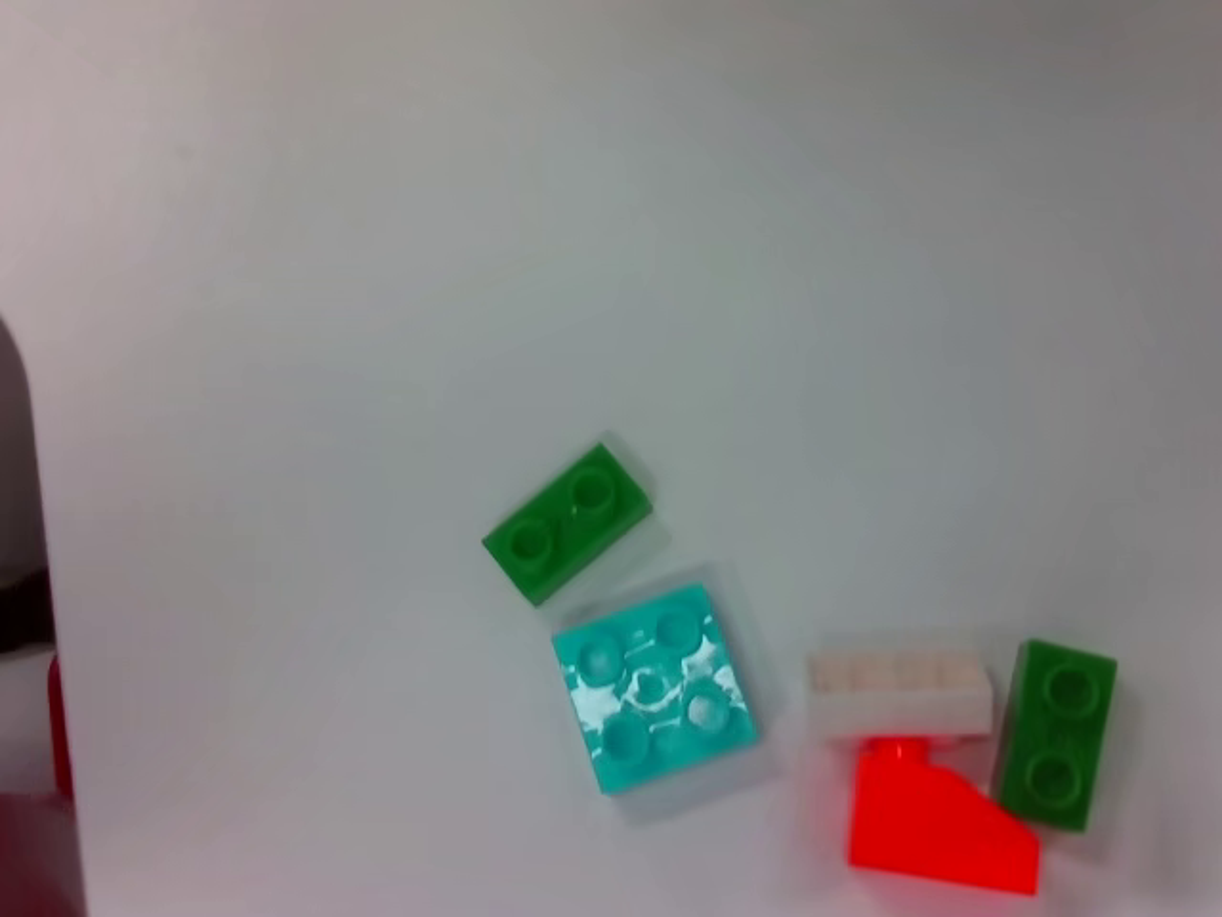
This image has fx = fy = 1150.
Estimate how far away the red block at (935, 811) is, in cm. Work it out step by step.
Real size ≈ 3.0 cm
Edge pixels: (852, 797), (1027, 827)
Size in the image = sqrt((1027 - 852)^2 + (827 - 797)^2) = 178 px
Distance = focal length * real size / size in the image = 1150 * 3.0 / 178 = 19.4 cm
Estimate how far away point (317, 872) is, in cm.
22.5
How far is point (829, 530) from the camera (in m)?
0.229
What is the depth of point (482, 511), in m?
0.239
